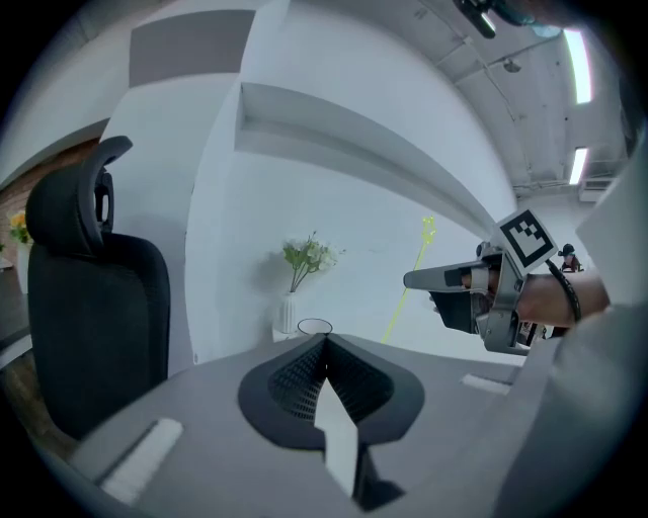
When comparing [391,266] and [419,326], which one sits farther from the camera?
[419,326]

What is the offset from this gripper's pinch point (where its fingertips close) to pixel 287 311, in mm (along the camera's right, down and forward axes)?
(-115, 100, 312)

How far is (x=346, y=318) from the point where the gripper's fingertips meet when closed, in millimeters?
519

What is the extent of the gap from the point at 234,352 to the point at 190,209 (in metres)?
0.47

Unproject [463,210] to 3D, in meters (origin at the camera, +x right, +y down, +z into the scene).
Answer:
(1.096, -0.375, 0.930)

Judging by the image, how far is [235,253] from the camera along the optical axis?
437 millimetres

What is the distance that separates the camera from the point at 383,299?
0.65m

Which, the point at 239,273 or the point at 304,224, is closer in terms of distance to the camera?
the point at 239,273

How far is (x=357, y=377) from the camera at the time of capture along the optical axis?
72 mm

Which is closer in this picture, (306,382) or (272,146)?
(306,382)

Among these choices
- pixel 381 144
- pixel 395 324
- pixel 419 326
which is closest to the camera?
pixel 381 144

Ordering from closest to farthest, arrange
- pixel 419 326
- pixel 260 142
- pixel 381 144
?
pixel 260 142, pixel 381 144, pixel 419 326

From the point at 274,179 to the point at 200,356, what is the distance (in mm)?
556

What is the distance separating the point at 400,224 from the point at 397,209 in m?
0.07

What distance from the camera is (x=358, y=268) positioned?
595 millimetres

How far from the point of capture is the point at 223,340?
0.43 metres

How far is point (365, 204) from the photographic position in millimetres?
591

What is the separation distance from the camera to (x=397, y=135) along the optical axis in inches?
17.48

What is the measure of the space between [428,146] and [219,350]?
1.17 m

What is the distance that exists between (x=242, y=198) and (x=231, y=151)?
165 mm

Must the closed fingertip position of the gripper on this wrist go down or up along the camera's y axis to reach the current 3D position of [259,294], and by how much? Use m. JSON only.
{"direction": "down", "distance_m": 0.066}

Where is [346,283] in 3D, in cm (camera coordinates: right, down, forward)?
(8.7, 9.9, 57.9)

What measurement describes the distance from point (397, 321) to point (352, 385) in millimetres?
751

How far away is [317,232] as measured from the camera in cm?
52.7

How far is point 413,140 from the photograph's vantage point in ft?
1.55

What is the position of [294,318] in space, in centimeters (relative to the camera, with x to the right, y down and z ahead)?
(-8.8, 17.7, 42.7)

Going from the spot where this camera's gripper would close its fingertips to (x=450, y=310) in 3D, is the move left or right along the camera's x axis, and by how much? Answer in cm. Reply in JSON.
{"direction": "right", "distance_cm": 16.8}
